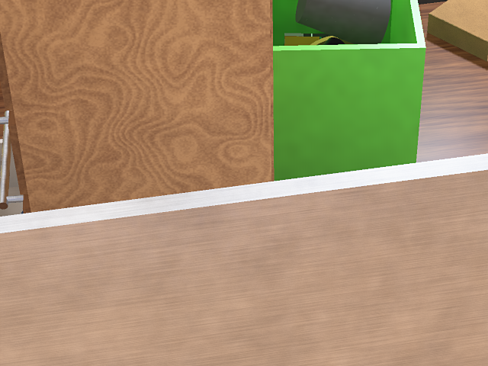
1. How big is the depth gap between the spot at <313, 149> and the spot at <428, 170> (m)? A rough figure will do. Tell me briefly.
0.6 meters, approximately.
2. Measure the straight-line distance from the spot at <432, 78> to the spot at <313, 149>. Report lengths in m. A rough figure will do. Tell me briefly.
It's about 0.3 meters.
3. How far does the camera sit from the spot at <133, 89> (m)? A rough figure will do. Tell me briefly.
Looks like 1.3 meters.
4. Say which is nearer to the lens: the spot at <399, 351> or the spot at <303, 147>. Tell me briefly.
the spot at <399, 351>
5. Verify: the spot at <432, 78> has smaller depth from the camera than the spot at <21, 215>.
no
